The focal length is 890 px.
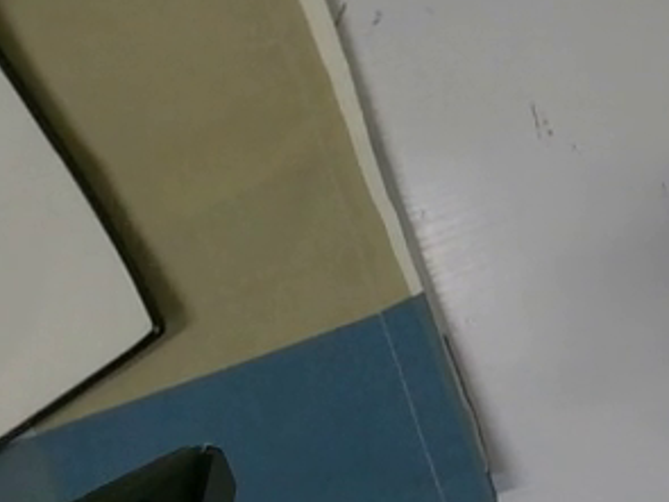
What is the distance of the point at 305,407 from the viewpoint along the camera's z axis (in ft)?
1.19

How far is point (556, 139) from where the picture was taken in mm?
335

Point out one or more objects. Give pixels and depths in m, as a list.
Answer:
- placemat (209, 160): 0.372 m

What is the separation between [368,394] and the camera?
355 millimetres

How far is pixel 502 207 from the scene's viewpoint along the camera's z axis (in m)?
0.34

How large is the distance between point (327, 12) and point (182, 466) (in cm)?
24.6

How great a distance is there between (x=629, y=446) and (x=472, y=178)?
12.1 centimetres

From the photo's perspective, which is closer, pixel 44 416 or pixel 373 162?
pixel 373 162

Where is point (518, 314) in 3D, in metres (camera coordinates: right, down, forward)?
(0.072, 0.024, 0.342)

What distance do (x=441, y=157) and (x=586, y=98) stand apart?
0.195 feet

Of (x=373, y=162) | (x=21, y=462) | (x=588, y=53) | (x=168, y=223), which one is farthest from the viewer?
(x=21, y=462)

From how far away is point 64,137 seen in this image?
0.39 m

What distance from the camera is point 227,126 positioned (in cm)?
36.9

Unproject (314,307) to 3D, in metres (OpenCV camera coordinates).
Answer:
(-0.007, 0.023, 0.362)

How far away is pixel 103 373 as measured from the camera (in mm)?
382

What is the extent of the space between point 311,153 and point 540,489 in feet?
0.53

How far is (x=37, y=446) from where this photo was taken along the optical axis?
0.40 meters
